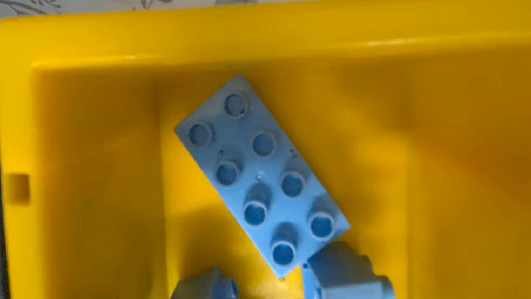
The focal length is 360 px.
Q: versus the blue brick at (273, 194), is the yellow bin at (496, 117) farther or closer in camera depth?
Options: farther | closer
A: closer
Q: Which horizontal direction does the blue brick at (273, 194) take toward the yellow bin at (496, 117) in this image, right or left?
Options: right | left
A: right
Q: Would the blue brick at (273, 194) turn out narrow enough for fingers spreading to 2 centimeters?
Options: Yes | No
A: No
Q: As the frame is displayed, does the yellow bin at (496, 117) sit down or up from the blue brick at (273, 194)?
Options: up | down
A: up
